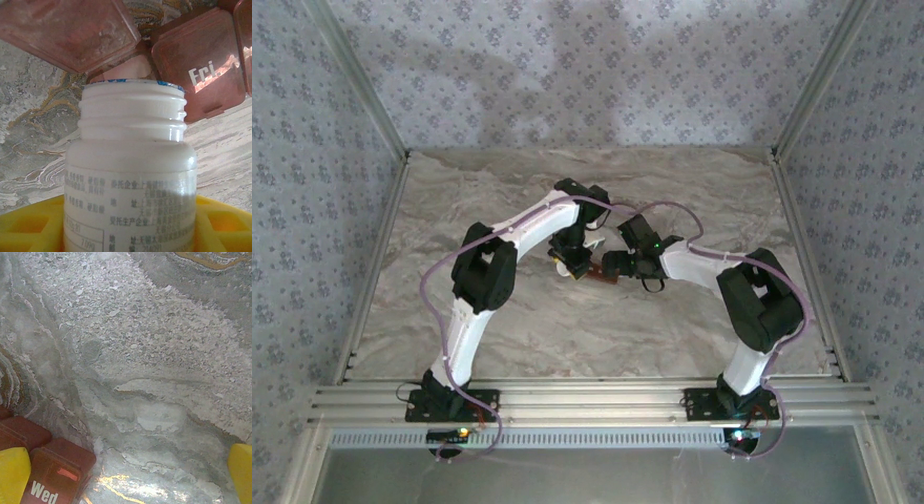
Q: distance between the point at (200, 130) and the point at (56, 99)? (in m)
0.083 meters

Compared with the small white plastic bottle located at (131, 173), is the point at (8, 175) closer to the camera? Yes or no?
No

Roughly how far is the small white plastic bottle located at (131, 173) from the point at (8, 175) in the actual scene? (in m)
0.125 meters

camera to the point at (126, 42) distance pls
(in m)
0.066 meters

